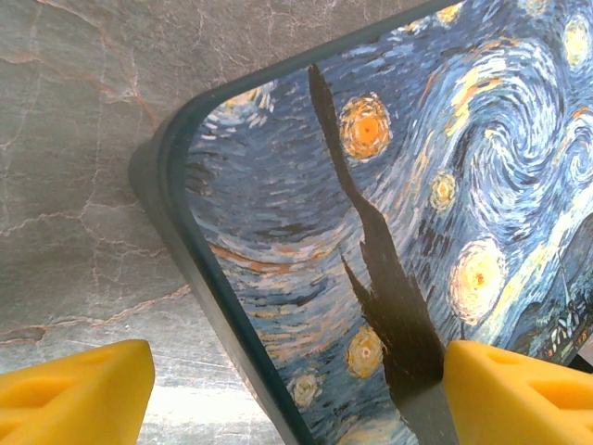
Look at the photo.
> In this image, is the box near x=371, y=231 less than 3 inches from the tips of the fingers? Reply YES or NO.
YES
